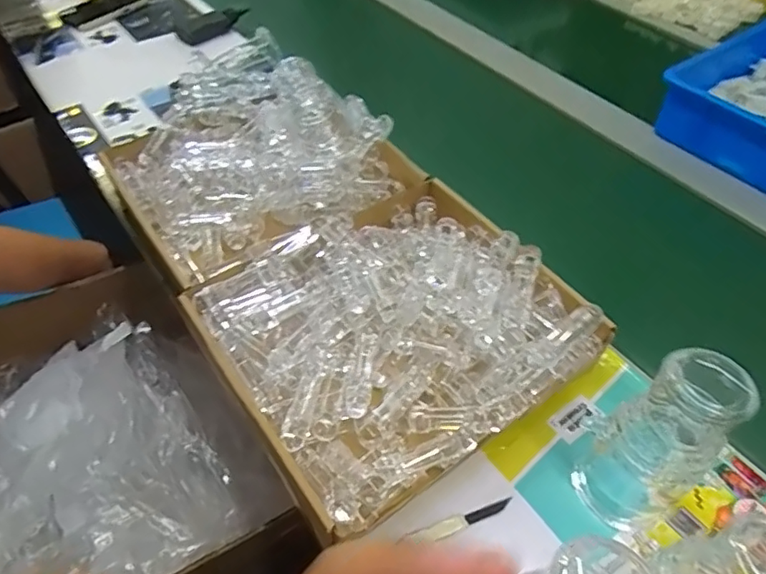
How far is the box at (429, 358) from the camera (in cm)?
54.2
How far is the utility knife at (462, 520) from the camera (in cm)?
45.9
